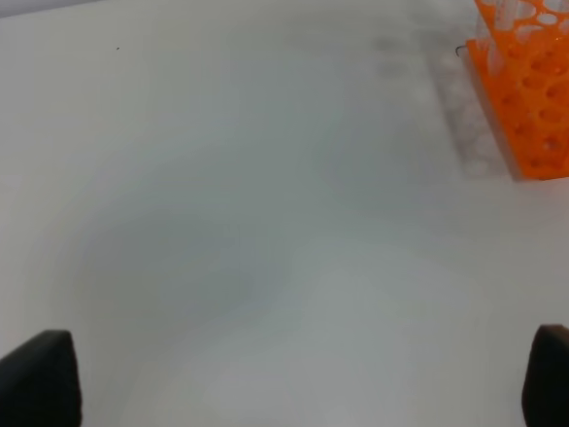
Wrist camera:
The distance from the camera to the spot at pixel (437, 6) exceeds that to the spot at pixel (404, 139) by 10cm.
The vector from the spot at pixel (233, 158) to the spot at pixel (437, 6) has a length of 24cm.
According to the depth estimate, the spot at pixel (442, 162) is 42cm from the camera.
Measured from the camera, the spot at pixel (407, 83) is 47cm away.
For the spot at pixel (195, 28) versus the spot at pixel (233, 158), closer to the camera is the spot at pixel (233, 158).
